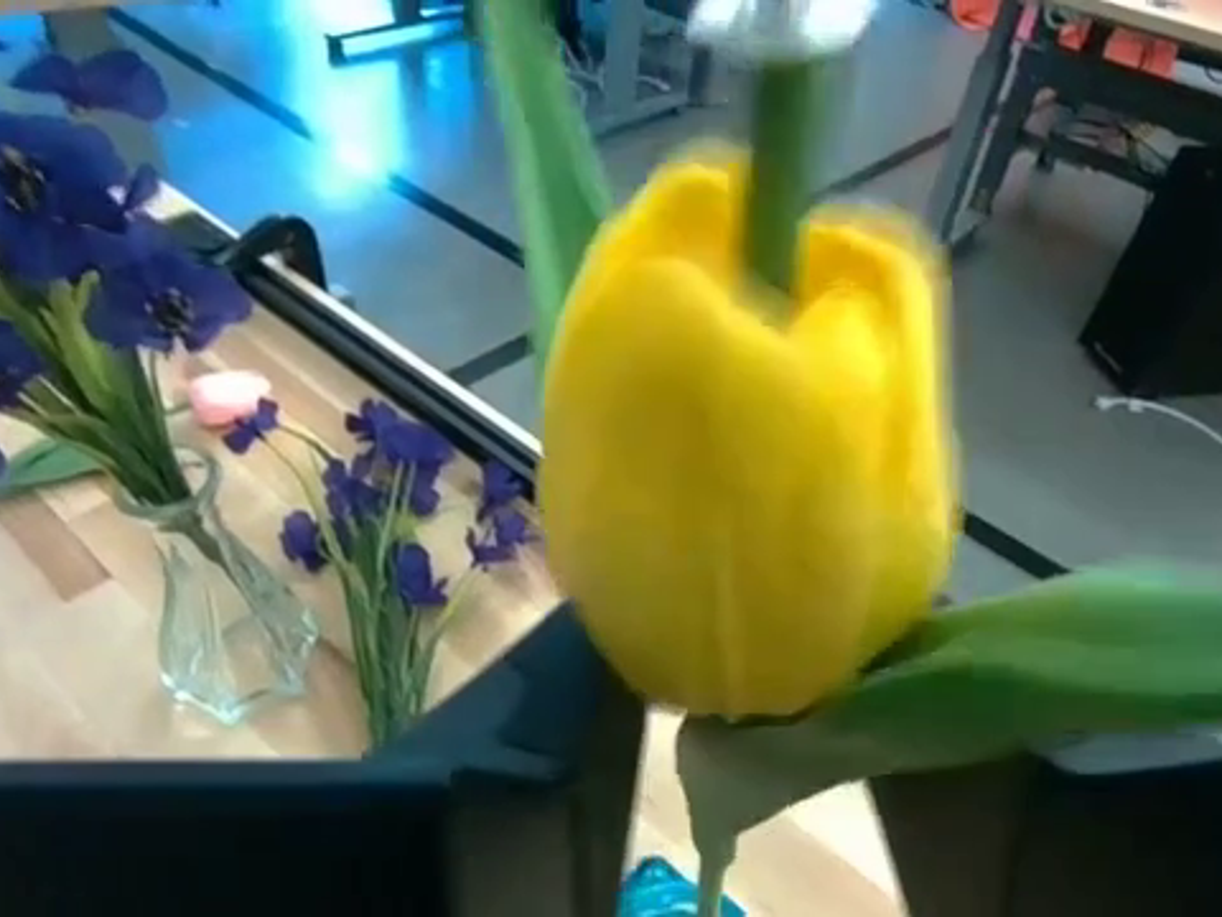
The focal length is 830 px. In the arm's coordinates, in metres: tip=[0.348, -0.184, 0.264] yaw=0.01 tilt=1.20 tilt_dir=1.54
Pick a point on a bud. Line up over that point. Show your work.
Bud: at (749, 459)
Going straight down, the gripper lands at: (764, 593)
Gap right in the picture ~ -0.009 m
Gap up in the picture ~ -0.022 m (as if seen from straight overhead; perspective puts the point's pixel above the landing spot)
Picture right, in the arm's axes = (cos(yaw), sin(yaw)) = (cos(0.01), sin(0.01)) = (1.000, 0.010)
Picture up, in the arm's axes = (-sin(yaw), cos(yaw)) = (-0.010, 1.000)
Move = gap right * picture right + gap up * picture up = -0.009 * (1.000, 0.010) + (-0.022) * (-0.010, 1.000) = (-0.009, -0.022) m
Goal = tip + move = (0.348, -0.184) + (-0.009, -0.022) = (0.339, -0.206) m
Length of the move = sqrt((-0.009)**2 + (-0.022)**2) = 0.024 m
Lined up to begin with (within 0.02 m)? 0.024 >= 0.02, so no
